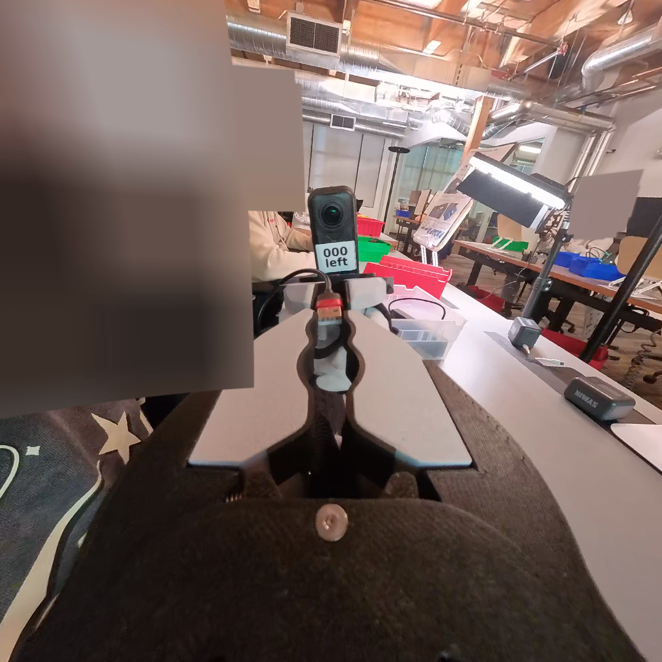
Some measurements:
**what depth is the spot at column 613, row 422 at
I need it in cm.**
49.0cm

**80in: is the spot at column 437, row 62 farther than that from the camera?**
yep

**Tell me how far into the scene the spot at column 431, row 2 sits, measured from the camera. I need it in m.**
3.654m

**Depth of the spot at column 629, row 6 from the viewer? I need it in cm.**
313.4cm

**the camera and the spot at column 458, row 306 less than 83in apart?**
yep

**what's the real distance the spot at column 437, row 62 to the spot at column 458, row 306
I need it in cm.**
471.0cm

